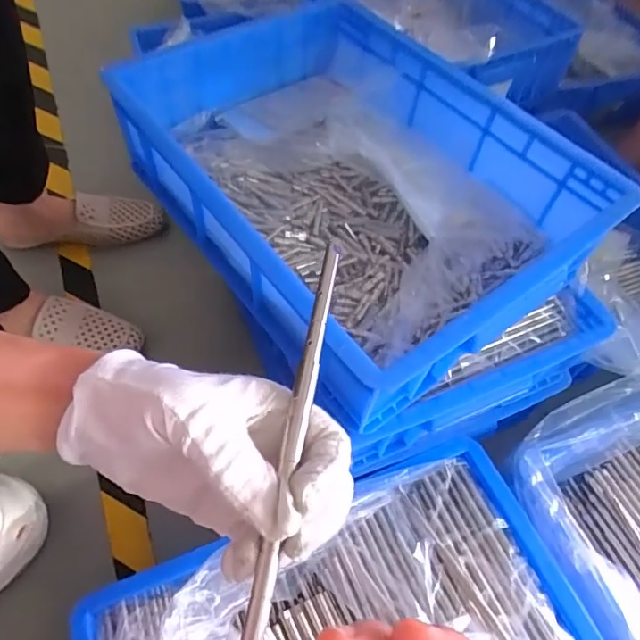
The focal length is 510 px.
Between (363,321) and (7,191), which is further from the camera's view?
(7,191)

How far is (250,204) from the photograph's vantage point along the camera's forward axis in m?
0.503

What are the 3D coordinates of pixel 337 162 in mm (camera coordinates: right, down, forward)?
(18, -164, 532)

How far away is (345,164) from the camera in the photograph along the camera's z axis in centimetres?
53.2

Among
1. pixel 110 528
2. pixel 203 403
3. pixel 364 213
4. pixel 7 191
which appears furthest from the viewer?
pixel 7 191

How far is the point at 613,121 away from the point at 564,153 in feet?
1.946

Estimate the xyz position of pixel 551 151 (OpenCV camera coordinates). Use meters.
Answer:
(0.206, -0.150, 0.458)

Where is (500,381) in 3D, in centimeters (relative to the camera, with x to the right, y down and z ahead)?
(15.9, 5.4, 44.8)

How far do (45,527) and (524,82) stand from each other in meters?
0.873

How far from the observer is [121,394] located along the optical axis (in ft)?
0.664

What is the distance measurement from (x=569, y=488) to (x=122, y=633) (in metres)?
0.469

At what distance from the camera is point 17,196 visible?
0.650m

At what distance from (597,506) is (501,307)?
13.04 inches

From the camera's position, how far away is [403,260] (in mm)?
470

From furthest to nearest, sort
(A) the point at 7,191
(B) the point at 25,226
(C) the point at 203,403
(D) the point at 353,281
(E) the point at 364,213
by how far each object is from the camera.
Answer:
1. (B) the point at 25,226
2. (A) the point at 7,191
3. (E) the point at 364,213
4. (D) the point at 353,281
5. (C) the point at 203,403

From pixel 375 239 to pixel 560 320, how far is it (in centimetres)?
19.7

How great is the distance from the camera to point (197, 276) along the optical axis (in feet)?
2.604

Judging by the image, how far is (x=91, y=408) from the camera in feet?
0.688

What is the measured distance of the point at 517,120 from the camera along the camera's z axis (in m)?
0.466

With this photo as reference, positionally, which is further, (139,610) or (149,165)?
(149,165)

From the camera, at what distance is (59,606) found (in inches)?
21.47

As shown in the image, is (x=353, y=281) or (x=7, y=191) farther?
(x=7, y=191)

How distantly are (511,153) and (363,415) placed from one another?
0.963 feet
